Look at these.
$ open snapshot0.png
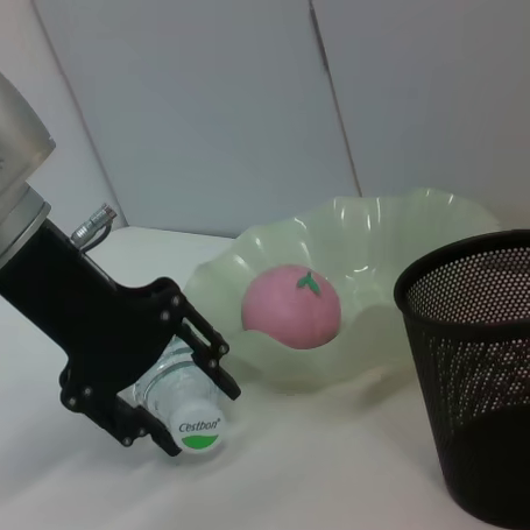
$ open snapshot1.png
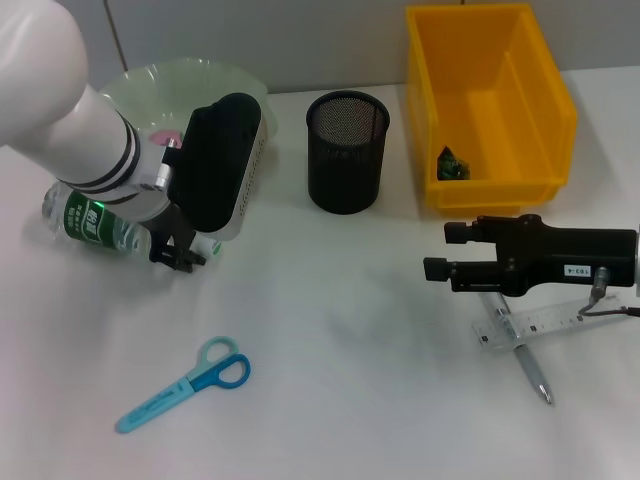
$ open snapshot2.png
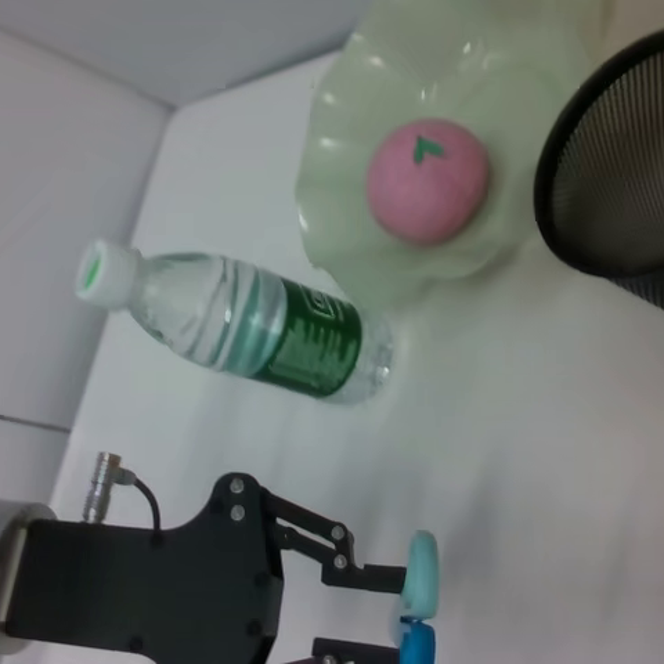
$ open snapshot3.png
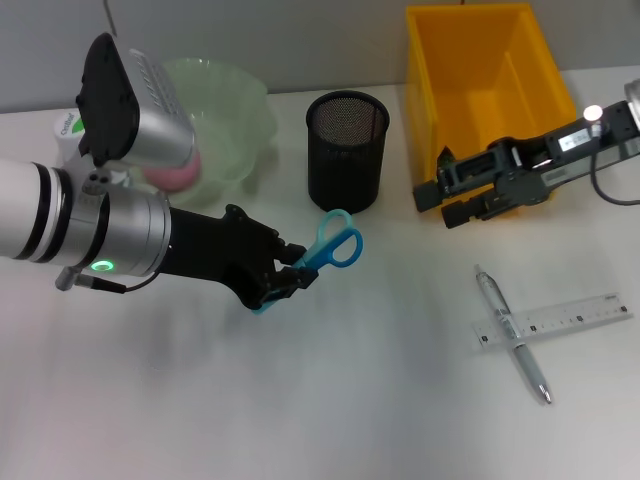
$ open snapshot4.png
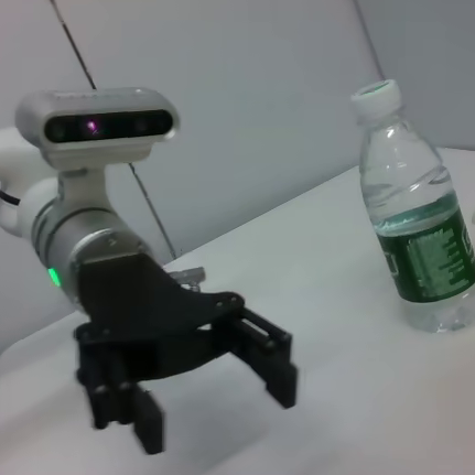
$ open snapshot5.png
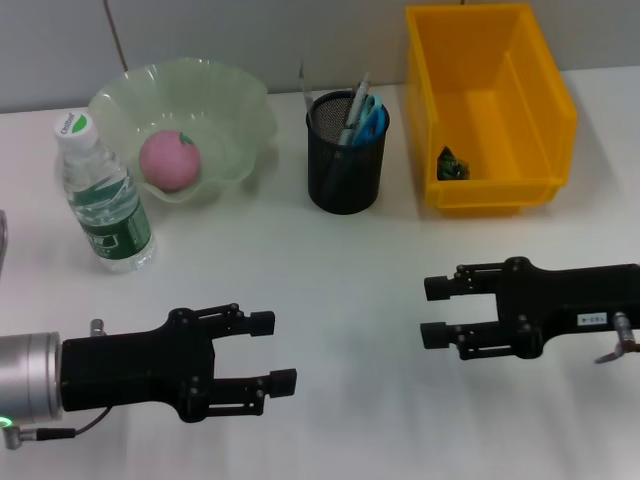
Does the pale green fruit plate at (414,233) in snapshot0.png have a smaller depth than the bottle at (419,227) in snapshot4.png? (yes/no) no
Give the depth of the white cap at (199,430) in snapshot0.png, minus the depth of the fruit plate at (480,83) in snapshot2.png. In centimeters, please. -8.9 cm
